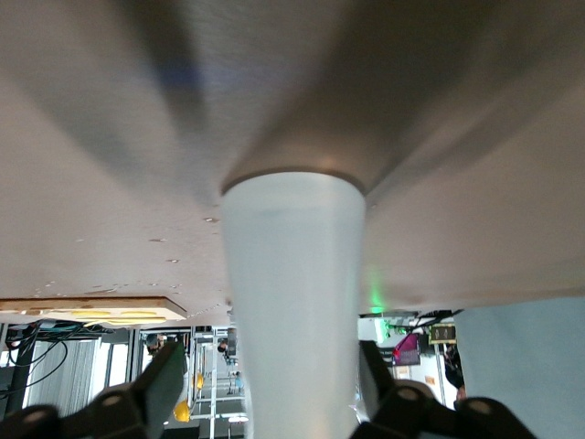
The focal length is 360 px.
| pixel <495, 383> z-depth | 1776 millimeters. |
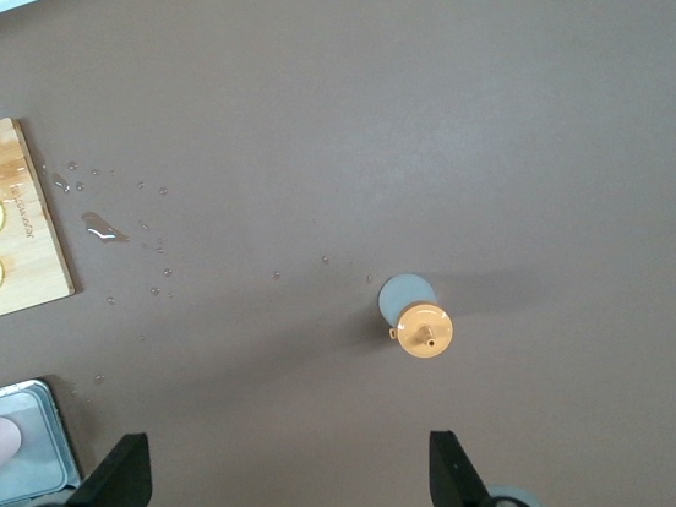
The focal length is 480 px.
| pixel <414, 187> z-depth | 601 millimeters. |
